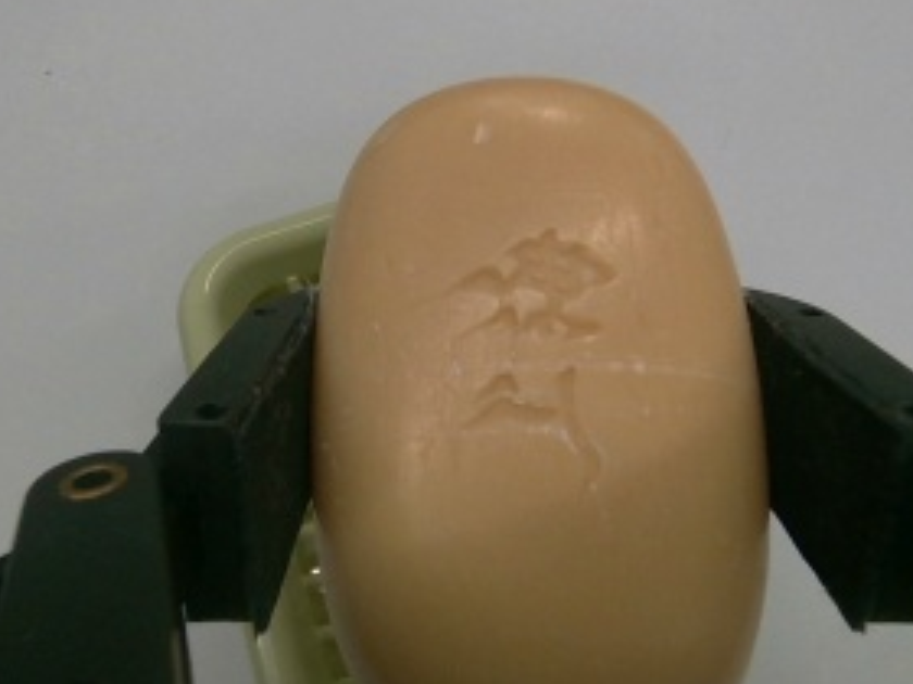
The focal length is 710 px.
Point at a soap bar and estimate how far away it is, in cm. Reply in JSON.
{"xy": [542, 441], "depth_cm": 7.5}
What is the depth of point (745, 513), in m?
0.079
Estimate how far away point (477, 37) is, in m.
0.232
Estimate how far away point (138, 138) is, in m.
0.214
